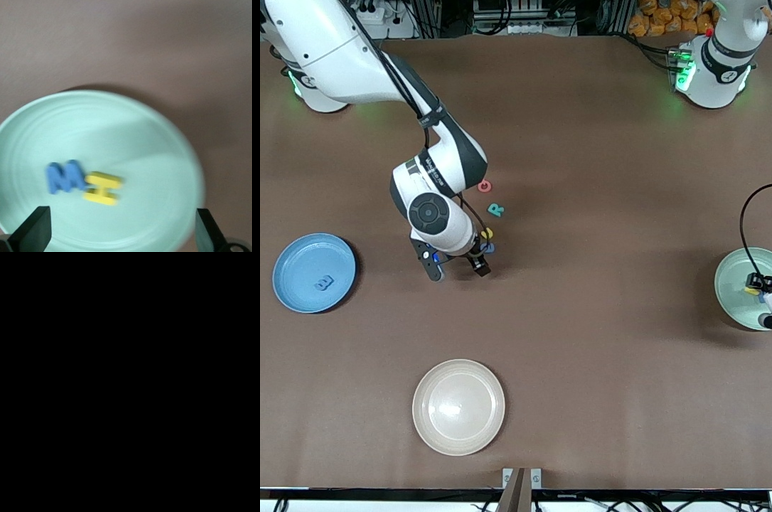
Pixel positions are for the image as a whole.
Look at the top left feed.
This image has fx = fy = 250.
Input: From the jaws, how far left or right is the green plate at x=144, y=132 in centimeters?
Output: 1.4 centimetres to the right
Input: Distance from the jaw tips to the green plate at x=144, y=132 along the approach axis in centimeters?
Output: about 6.0 centimetres
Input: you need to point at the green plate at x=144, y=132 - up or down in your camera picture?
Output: up
